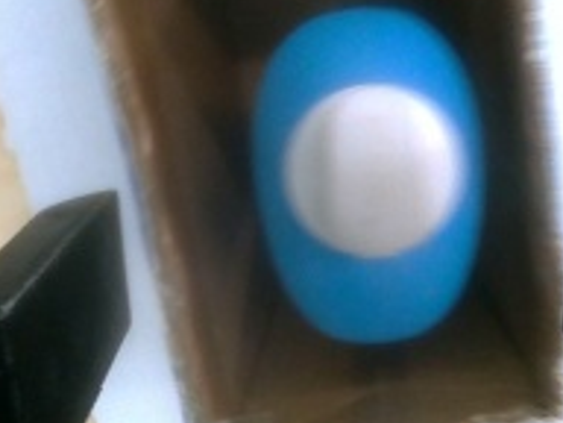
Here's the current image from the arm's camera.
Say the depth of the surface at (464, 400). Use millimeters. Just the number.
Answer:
160
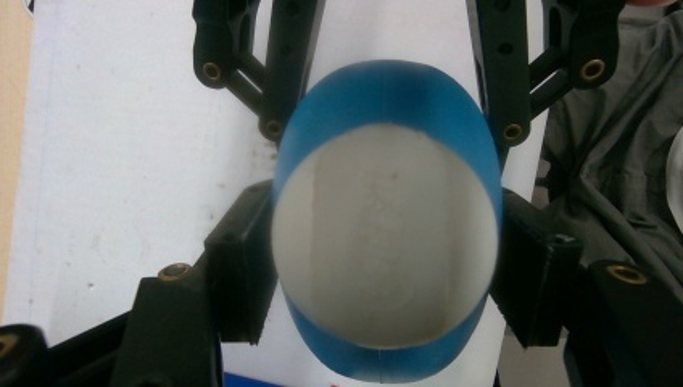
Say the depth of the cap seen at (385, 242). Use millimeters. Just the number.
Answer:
60
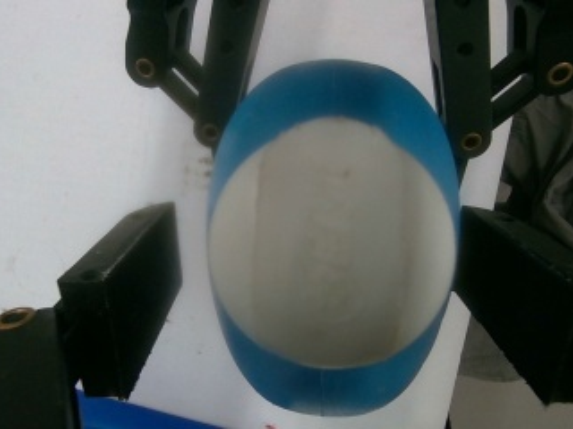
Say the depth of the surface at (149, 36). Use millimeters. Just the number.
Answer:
95
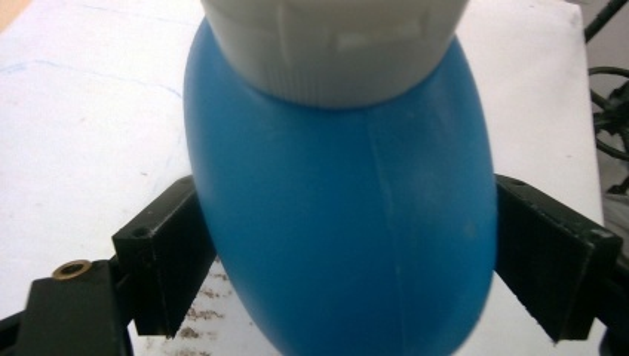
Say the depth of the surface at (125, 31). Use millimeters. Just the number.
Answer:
284
